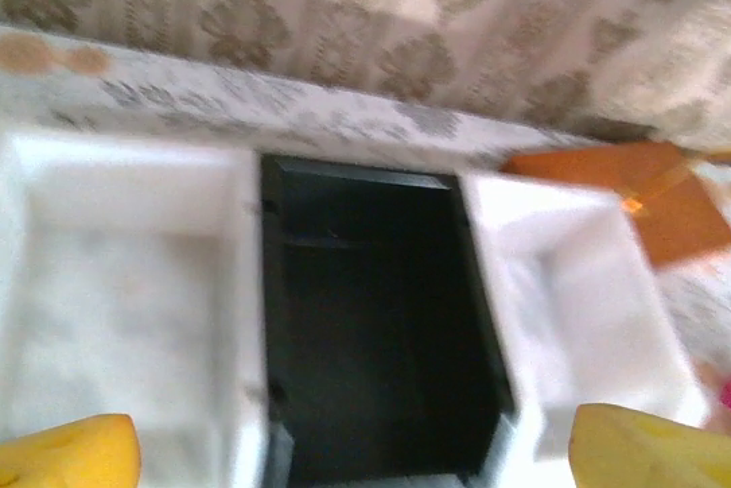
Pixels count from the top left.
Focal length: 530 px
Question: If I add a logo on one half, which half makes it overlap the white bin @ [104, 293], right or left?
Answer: left

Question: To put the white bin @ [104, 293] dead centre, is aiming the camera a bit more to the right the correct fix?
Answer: no

